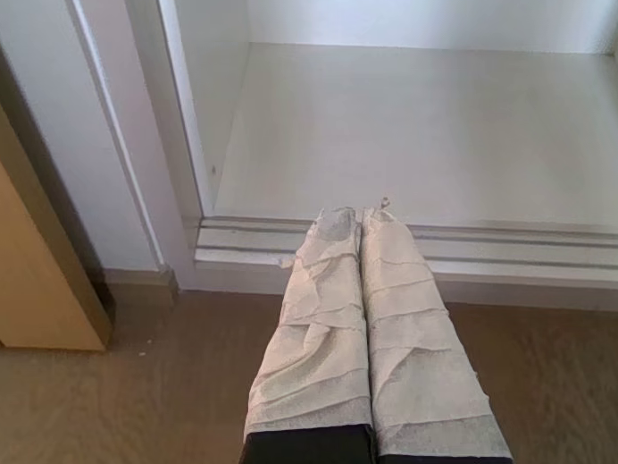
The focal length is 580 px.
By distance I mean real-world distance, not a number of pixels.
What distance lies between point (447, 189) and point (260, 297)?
36.6 cm

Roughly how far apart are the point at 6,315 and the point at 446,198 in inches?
27.48

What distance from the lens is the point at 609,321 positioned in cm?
91.3

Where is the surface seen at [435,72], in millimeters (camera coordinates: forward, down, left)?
(1206, -322, -256)

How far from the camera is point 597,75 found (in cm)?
119.8

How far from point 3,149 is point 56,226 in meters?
0.141

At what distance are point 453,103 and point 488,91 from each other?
0.084 m

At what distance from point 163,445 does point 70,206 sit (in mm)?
349

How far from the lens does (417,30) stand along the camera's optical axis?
4.059 ft

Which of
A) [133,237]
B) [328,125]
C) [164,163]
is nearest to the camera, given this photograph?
[164,163]

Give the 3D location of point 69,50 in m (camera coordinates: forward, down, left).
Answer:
(0.593, -0.184, 0.244)

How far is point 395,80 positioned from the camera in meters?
1.190

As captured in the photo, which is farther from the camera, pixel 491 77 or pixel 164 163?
pixel 491 77

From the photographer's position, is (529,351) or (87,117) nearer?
(87,117)

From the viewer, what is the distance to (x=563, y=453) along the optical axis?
30.78 inches

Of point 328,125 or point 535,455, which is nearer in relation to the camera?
point 535,455

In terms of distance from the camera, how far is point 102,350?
0.875 m

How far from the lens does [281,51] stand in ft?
4.122

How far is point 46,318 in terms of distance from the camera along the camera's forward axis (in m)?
0.789

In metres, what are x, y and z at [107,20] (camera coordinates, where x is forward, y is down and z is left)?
(0.581, -0.210, 0.200)

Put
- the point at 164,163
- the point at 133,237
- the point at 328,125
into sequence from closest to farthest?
the point at 164,163, the point at 133,237, the point at 328,125

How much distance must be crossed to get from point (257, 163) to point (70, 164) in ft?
1.275

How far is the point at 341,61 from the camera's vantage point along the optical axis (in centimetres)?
123.1
